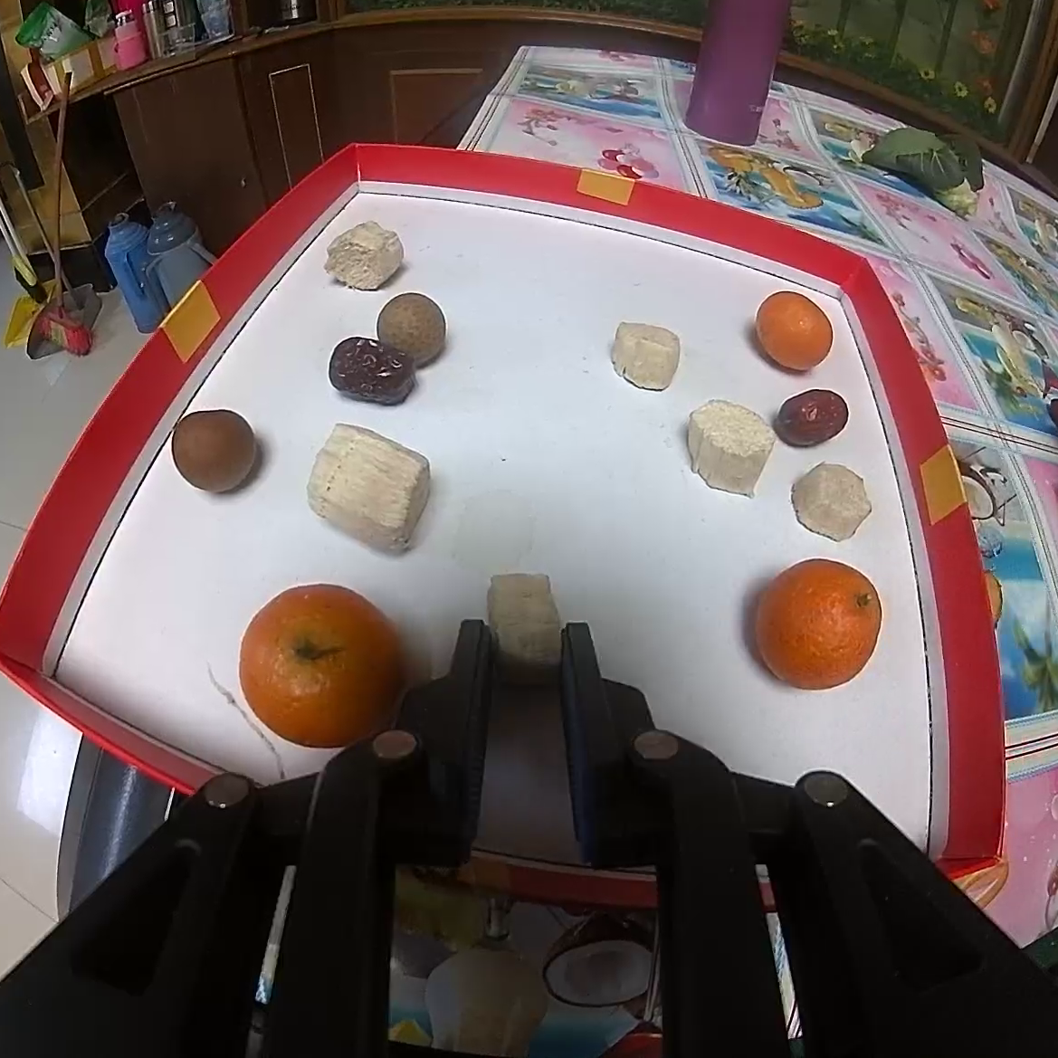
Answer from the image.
Before the grasp: does the small pale block fit within a 3.4cm grip aperture?
1: Yes 2: No
1: Yes
Measure the red-rimmed white tray at column 105, row 416 to the small pale block at column 523, row 626, straight line.
1: 13cm 2: 19cm 3: 9cm
1: 13cm
Where along the depth axis is the red-rimmed white tray, counting from the camera?
1: 30cm 2: 19cm 3: 13cm 4: 8cm
3: 13cm
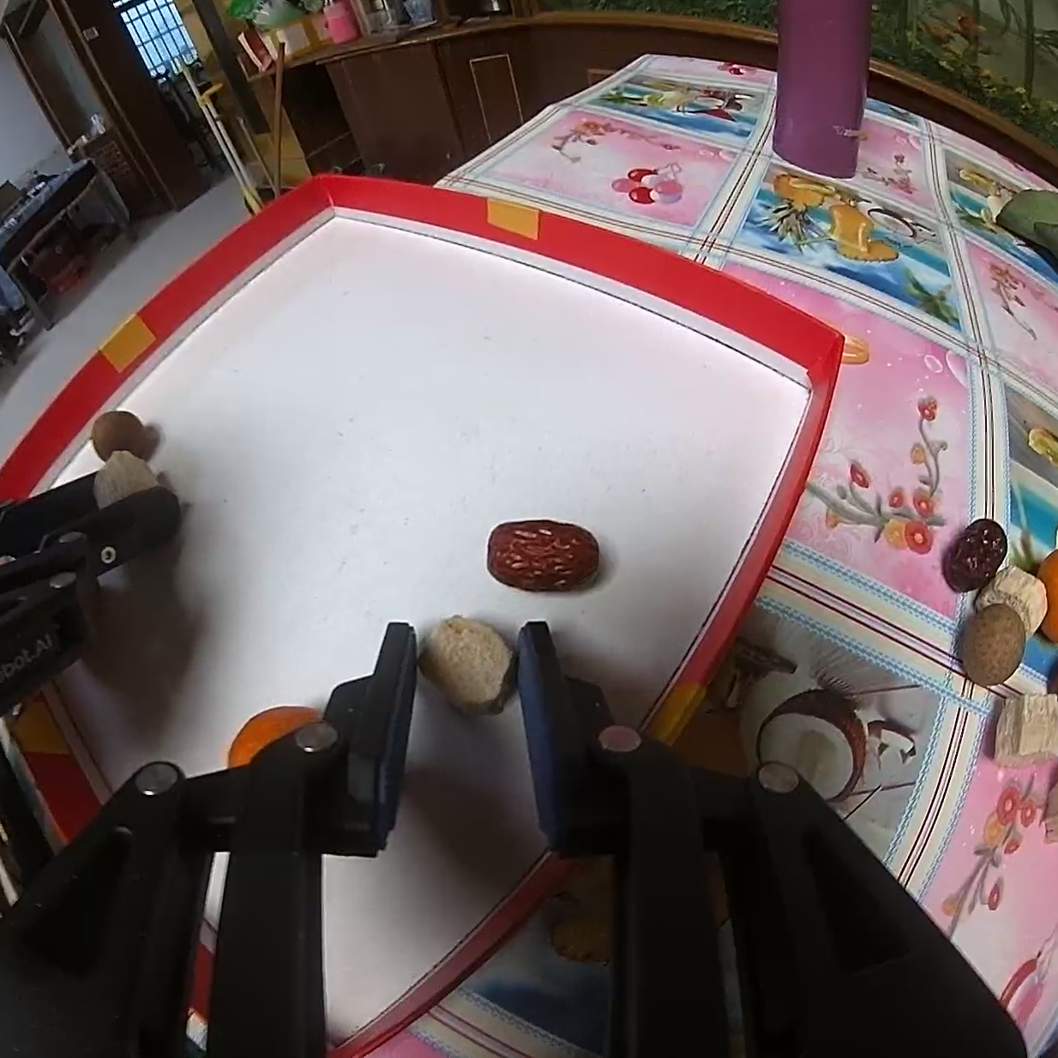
Measure the brown round fruit at column 118, row 432 to the red date at column 541, row 556, straight line.
1: 11cm 2: 25cm 3: 37cm 4: 17cm
4: 17cm
Where along the depth axis is the rounder beige chunk, counting from the camera?
1: 21cm 2: 11cm 3: 75cm 4: 40cm
2: 11cm
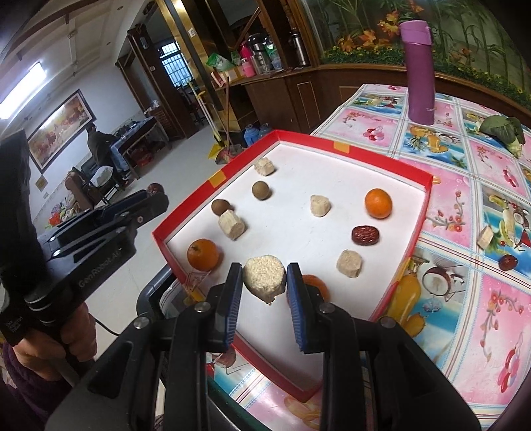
Where along the depth axis is the puffed-rice cake, counting from the camera?
1: 2cm 2: 3cm 3: 12cm 4: 6cm
3: 12cm
